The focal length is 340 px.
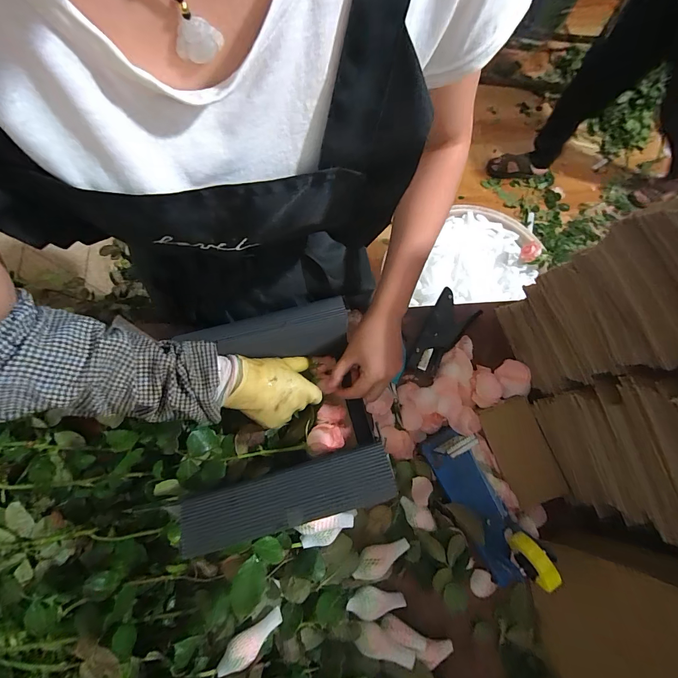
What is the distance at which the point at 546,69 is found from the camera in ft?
6.051

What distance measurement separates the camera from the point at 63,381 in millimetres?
303

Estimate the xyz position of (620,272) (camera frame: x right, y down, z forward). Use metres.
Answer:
(0.291, -0.069, 0.353)

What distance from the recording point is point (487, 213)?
1201 mm

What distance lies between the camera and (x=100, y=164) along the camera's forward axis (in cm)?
19.5

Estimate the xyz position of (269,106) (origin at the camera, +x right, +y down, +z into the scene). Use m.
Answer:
(-0.042, -0.141, 0.208)

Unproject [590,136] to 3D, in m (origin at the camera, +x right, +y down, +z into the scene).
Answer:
(1.268, -1.021, 1.722)

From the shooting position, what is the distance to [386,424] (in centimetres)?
53.5

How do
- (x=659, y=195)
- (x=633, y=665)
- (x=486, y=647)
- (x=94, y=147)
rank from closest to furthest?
1. (x=94, y=147)
2. (x=633, y=665)
3. (x=486, y=647)
4. (x=659, y=195)

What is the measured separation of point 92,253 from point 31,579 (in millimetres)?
1297

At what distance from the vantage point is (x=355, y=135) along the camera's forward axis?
8.76 inches

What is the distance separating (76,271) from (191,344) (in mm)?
1238

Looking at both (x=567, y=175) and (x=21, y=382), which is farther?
(x=567, y=175)

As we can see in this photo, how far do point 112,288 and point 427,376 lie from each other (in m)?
1.476

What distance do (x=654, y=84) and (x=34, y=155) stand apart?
246.6cm

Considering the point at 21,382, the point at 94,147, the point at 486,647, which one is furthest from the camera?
the point at 486,647

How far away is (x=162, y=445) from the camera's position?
0.464 metres

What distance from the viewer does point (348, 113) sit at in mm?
216

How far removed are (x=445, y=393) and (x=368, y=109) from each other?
423mm

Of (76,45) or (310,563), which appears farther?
(310,563)

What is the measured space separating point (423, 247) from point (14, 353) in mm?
425

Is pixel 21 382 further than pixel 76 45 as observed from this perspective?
Yes

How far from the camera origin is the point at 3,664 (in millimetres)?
431
